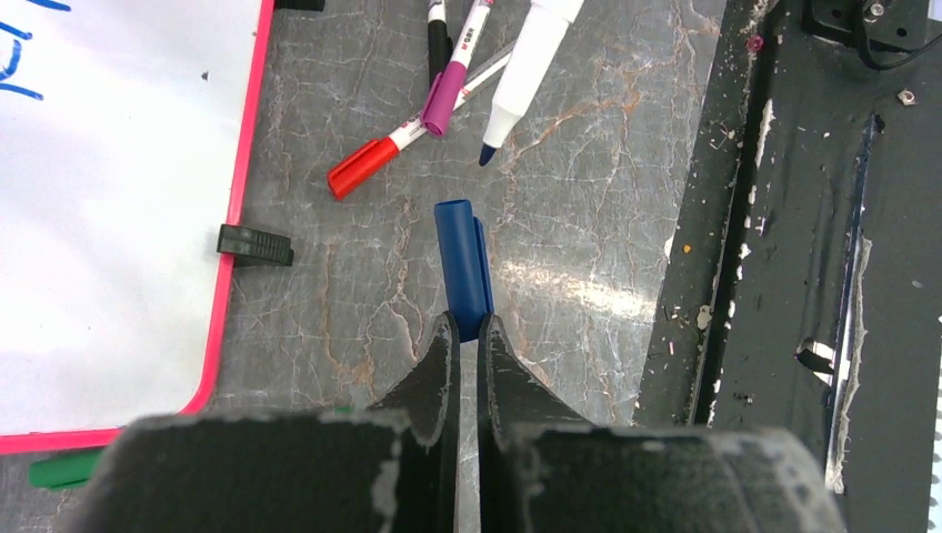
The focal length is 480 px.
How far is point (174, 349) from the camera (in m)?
0.204
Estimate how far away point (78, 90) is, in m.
0.186
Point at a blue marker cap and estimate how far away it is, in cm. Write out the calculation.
Position in the image: (464, 261)
Edge pixels: (444, 273), (488, 267)
Span in the image = √((488 − 444)² + (273 − 267)²) = 44 px
Physical span ≈ 1.3 cm
Distance from the camera = focal length × physical span ÷ span in the image = 480 × 1.3 ÷ 44 = 14.2 cm
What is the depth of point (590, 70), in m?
0.278
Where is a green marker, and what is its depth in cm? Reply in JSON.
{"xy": [60, 470], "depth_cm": 21.2}
